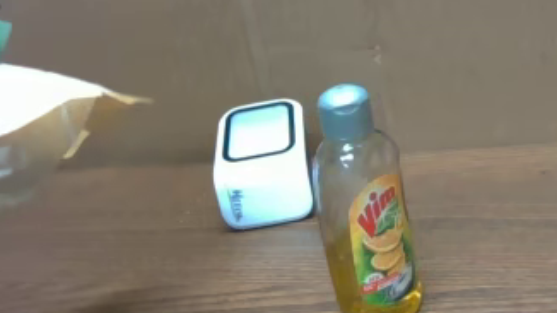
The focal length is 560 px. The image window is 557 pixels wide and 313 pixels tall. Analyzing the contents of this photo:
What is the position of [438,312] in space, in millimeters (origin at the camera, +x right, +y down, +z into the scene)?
(111, 108, 367)

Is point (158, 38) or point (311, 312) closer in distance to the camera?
point (311, 312)

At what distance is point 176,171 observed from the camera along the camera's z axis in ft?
2.423

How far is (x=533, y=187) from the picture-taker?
0.484 meters

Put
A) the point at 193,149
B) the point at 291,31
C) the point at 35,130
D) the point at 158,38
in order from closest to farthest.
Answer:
the point at 35,130, the point at 291,31, the point at 158,38, the point at 193,149

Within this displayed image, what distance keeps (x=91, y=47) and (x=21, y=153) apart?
0.458 metres

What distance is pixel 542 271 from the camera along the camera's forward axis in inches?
14.74

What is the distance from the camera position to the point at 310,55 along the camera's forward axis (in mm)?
631

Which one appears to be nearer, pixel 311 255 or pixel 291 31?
pixel 311 255

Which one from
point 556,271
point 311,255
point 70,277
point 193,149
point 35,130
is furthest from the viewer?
point 193,149

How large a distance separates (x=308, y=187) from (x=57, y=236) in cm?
29.0

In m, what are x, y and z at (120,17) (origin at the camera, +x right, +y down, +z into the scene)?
(-0.183, -0.165, 0.712)

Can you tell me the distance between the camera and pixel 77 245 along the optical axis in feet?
1.991

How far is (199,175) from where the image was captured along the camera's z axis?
0.708 m

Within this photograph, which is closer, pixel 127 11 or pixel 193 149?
pixel 127 11

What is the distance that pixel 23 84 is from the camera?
1.047 feet

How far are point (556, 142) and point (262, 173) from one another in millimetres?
313

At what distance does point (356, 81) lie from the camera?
2.034ft

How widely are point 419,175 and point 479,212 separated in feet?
0.338

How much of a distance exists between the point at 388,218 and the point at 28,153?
203mm

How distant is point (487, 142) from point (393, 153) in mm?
293

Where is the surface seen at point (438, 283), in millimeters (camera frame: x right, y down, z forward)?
(119, 94, 395)

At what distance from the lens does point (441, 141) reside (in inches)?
23.89
